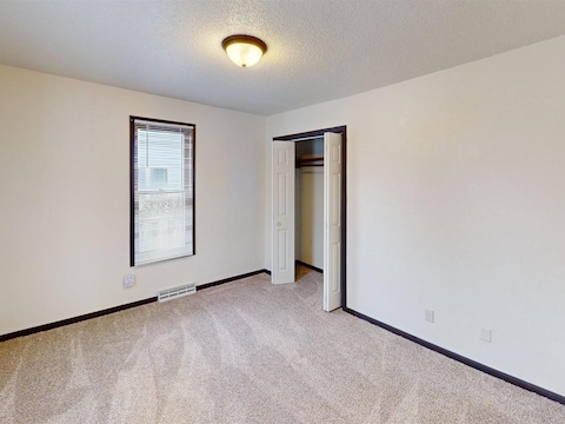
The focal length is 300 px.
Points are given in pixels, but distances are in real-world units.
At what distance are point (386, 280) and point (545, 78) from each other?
80.4 inches

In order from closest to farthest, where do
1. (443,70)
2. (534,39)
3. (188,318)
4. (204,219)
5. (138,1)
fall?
1. (138,1)
2. (534,39)
3. (443,70)
4. (188,318)
5. (204,219)

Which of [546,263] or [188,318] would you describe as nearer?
[546,263]

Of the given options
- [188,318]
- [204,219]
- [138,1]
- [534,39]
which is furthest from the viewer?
[204,219]

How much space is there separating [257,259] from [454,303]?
2804 mm

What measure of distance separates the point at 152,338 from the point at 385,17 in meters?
3.12

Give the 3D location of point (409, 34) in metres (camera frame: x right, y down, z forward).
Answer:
(0.84, -1.18, 2.04)

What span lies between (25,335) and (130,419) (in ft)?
5.74

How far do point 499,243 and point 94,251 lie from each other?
3.73 m

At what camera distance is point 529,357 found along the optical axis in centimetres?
223

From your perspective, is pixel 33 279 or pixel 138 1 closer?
pixel 138 1

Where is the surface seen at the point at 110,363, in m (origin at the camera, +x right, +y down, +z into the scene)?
(-1.38, 1.21, 2.40)

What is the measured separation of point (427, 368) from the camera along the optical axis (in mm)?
2455

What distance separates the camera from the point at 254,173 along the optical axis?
4585mm

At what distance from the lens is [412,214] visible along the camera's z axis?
9.48 feet

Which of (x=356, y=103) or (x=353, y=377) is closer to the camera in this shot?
(x=353, y=377)

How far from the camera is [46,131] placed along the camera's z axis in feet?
9.27

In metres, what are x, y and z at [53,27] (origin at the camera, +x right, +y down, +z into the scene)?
(-1.50, -1.20, 1.95)

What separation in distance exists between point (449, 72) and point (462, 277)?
1721mm

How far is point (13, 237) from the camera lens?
271 centimetres

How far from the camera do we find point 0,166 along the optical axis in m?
2.62

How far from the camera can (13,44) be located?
219 centimetres

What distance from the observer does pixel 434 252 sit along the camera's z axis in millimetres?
2738
